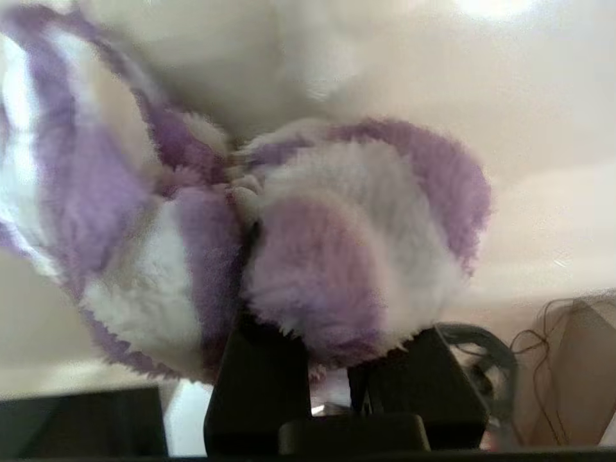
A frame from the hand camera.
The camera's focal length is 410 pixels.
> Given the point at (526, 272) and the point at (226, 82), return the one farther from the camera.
the point at (526, 272)
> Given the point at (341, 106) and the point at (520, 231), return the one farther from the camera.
the point at (520, 231)
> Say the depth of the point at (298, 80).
roughly 6 in
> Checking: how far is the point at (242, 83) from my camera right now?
roughly 6 in
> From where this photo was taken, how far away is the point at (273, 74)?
roughly 6 in
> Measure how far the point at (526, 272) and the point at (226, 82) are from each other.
roughly 7 in
